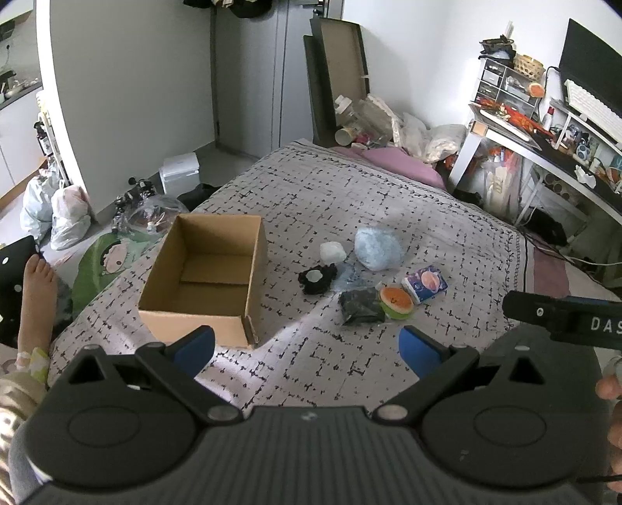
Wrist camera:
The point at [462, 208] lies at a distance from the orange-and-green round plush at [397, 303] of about 397 mm.
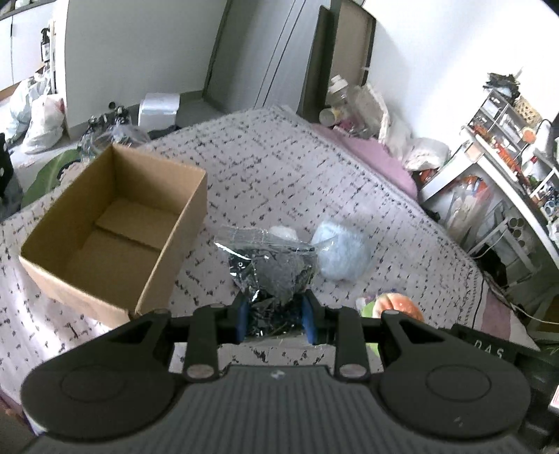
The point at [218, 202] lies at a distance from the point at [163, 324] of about 333 mm.
